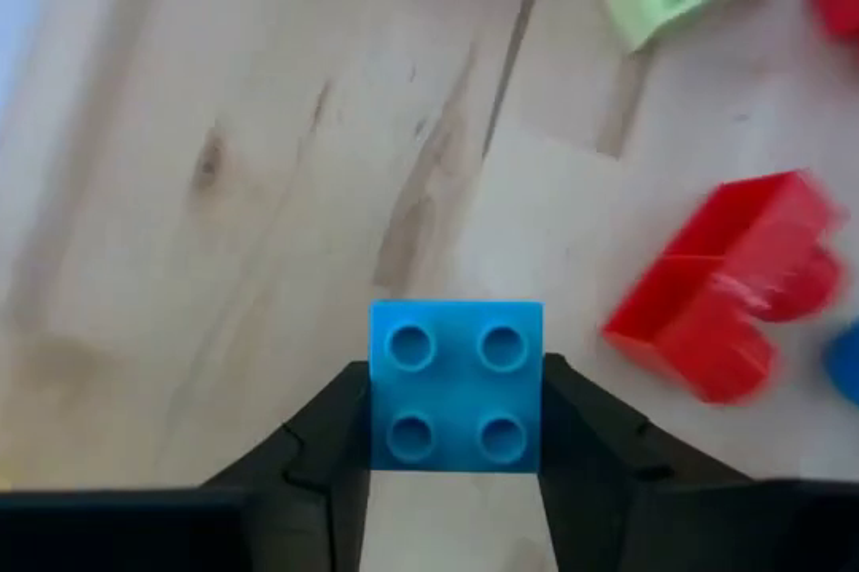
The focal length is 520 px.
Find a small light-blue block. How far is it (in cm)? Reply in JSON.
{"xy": [454, 350], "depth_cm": 9.1}
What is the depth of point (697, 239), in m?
0.158
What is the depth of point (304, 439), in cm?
7.1
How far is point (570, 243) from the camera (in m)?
0.169
